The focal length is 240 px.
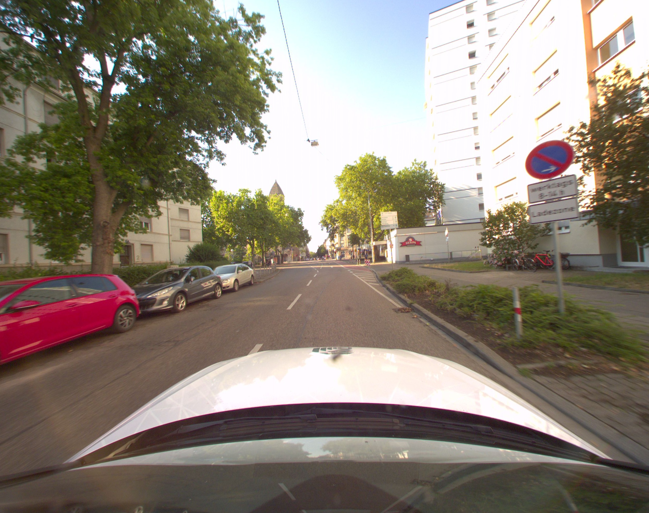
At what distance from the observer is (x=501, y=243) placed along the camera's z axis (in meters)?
14.7

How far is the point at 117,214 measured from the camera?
12.5 meters

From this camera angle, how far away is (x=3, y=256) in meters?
14.3

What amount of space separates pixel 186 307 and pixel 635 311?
11.5 m

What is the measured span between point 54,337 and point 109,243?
8328 millimetres

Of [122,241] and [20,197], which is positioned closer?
[20,197]

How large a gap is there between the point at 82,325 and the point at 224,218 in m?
44.5

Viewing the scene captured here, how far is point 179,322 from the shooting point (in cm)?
646

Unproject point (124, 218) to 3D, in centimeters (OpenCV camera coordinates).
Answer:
(-1019, -177, 1206)

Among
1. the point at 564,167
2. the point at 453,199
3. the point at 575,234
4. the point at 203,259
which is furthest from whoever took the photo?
the point at 453,199

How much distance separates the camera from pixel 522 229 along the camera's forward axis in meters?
15.9

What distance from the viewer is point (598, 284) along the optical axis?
7.42m

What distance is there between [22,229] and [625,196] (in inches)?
1086

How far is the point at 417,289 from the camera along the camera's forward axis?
866 centimetres

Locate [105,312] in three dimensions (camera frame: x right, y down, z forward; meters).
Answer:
(-4.83, 1.23, 5.25)

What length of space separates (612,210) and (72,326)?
1396cm

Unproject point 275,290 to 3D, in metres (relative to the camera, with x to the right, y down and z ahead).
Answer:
(-2.69, 1.73, 12.15)

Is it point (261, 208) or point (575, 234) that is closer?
point (575, 234)

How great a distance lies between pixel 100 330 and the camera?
513 cm

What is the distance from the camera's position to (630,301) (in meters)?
5.51

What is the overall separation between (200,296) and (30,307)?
5484mm

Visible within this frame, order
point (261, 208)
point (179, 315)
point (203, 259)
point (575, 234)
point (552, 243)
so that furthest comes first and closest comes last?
point (261, 208), point (203, 259), point (552, 243), point (575, 234), point (179, 315)

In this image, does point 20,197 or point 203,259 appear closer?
point 20,197
